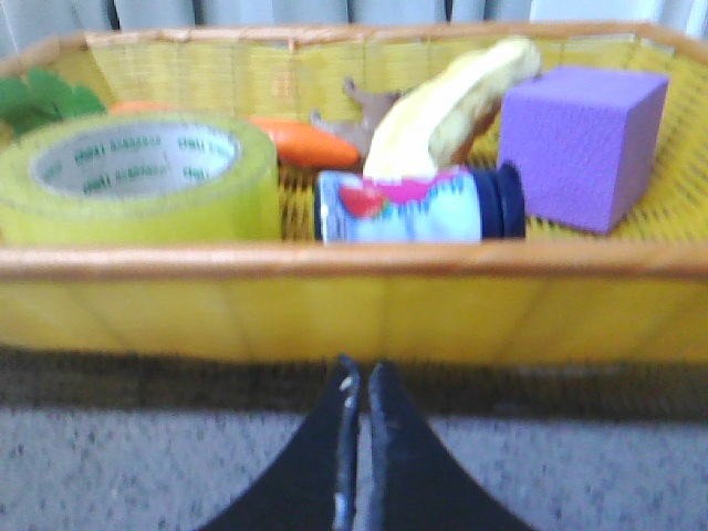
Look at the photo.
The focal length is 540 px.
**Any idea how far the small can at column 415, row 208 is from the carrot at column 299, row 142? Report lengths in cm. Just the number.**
12.3

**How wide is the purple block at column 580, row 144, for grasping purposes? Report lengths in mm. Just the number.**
81

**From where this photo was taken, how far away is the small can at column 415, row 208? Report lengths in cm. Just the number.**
20.3

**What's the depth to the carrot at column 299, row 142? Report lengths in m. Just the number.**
0.304

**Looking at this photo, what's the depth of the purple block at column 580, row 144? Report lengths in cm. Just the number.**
25.1

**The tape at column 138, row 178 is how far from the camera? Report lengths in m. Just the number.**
0.268

